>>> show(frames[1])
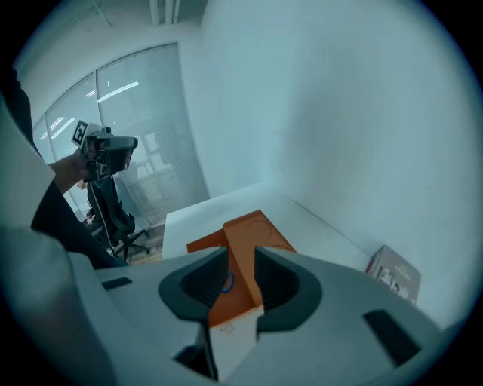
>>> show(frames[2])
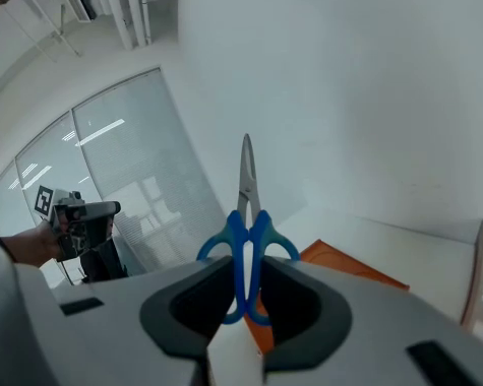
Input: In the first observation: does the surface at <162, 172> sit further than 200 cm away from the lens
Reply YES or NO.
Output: NO
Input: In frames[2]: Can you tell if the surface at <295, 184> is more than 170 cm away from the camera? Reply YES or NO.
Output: NO
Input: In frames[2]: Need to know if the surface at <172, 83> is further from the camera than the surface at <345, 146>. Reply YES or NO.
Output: YES
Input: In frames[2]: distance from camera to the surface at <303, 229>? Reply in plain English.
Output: From the lens, the surface at <303, 229> is about 57 cm away.
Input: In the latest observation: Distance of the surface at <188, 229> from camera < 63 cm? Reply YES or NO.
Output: NO
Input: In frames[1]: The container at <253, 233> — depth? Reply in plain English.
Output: The z-distance from the camera to the container at <253, 233> is 32 cm.
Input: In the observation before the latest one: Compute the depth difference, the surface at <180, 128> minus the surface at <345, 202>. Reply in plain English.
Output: The depth of the surface at <180, 128> minus the depth of the surface at <345, 202> comes out to 81 cm.
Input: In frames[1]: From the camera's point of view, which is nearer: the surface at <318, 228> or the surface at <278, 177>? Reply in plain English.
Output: Comparing the surface at <318, 228> and the surface at <278, 177>, the smaller distance from the camera belongs to the surface at <318, 228>.
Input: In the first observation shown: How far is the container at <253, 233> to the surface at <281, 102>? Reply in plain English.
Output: The distance from the container at <253, 233> to the surface at <281, 102> is 48 cm.
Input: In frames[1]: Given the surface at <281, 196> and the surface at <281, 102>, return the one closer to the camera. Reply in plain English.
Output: Of the two, the surface at <281, 196> and the surface at <281, 102>, the one nearest the camera is the surface at <281, 102>.
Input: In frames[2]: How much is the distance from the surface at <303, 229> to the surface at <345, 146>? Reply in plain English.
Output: In the real scene, the surface at <303, 229> and the surface at <345, 146> are separated by 34 cm, point to point.
